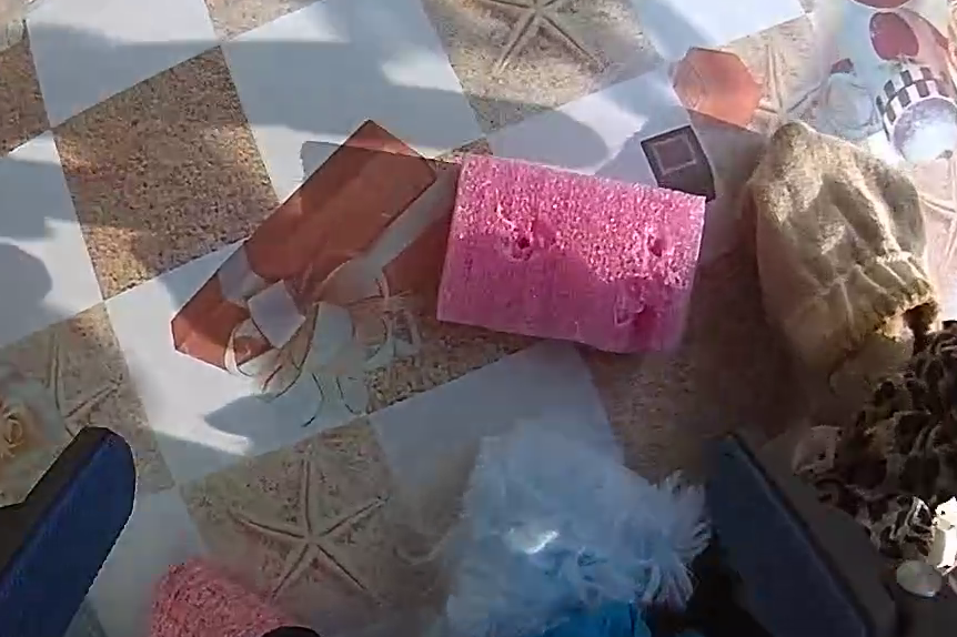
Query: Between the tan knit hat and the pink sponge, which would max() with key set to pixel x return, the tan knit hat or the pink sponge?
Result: the tan knit hat
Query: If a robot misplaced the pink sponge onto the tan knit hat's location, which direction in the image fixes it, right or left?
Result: left
